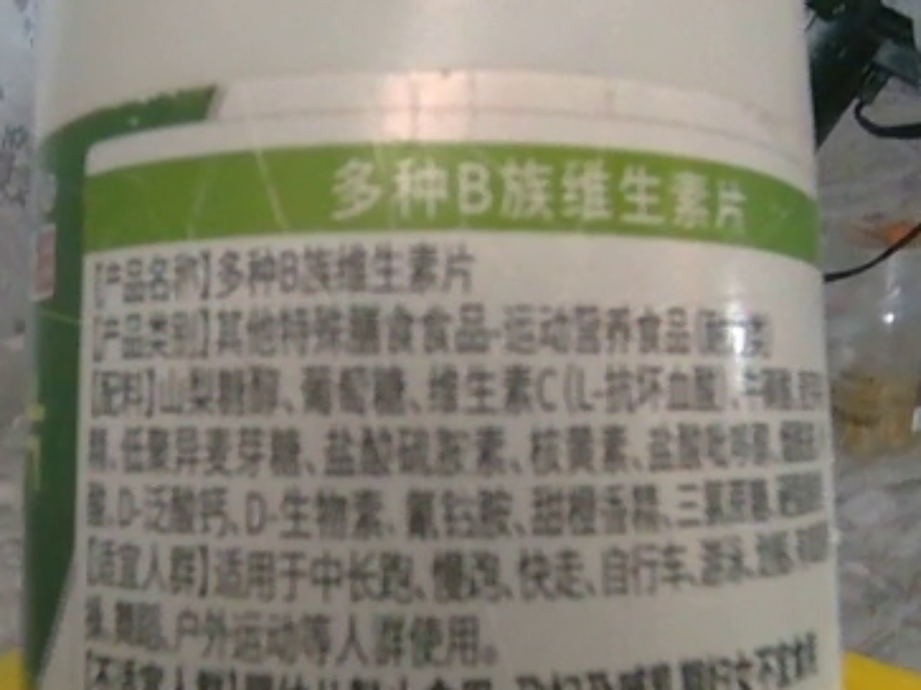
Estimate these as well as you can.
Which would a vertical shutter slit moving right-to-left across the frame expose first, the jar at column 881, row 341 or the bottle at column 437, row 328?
the jar
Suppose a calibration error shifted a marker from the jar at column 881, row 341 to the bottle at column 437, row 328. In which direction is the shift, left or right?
left
